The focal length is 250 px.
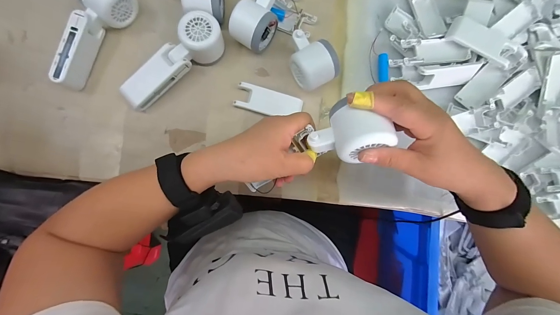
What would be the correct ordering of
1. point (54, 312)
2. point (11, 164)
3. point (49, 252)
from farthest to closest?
point (11, 164) → point (49, 252) → point (54, 312)

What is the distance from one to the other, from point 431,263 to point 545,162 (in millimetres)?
245

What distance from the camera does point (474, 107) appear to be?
1.270 ft

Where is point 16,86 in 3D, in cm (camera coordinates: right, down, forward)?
(-38.0, -10.2, 35.8)

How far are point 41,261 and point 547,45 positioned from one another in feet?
2.27

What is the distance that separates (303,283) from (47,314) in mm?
213

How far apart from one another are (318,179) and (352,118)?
0.563 ft

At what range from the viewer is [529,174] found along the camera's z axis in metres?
0.40

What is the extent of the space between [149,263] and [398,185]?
0.98 metres

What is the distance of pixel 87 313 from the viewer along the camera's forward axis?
19.4 centimetres

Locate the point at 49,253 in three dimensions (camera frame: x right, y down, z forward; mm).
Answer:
(-213, 89, 230)

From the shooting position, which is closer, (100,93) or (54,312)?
(54,312)

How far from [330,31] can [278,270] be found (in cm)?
35.9

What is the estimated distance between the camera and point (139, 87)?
34.8 centimetres

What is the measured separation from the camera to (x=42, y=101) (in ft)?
1.17

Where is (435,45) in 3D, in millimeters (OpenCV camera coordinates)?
(238, -171, 382)

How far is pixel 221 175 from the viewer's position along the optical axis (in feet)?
0.79

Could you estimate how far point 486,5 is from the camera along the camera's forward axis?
1.262 feet

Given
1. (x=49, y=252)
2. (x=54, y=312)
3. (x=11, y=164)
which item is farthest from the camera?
(x=11, y=164)

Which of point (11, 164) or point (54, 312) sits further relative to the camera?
point (11, 164)

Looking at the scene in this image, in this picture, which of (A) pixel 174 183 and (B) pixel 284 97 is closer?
(A) pixel 174 183

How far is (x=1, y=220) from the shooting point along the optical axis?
1.519 ft

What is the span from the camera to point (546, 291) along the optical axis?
261 millimetres
